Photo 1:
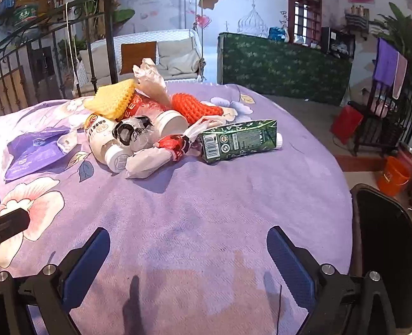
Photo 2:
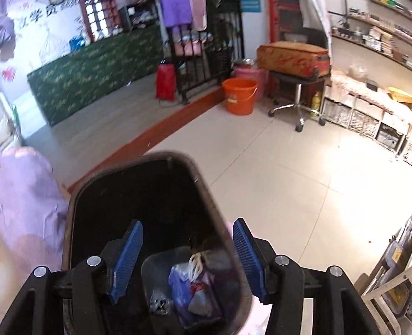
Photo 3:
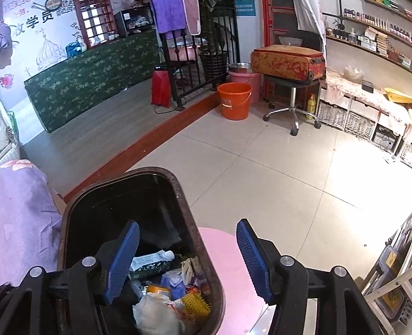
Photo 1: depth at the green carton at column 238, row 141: 295 millimeters
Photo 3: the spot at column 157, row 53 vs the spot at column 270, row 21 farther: The spot at column 157, row 53
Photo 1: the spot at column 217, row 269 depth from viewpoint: 160 millimeters
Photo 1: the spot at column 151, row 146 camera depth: 266 millimeters
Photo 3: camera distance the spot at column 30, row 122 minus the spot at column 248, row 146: 437 millimeters
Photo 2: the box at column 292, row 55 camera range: 1108 millimeters
